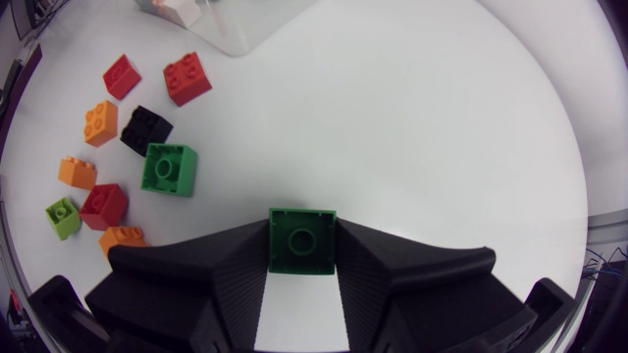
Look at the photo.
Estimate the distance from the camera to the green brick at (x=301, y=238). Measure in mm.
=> Around 98 mm.
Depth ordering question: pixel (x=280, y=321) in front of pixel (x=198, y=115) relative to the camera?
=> Yep.
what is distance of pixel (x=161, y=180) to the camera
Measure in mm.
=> Around 128 mm.
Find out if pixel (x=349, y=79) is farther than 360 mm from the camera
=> Nope.
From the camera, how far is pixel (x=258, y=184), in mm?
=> Around 143 mm.
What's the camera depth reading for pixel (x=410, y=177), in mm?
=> Around 150 mm.
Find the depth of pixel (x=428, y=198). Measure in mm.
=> Around 147 mm.
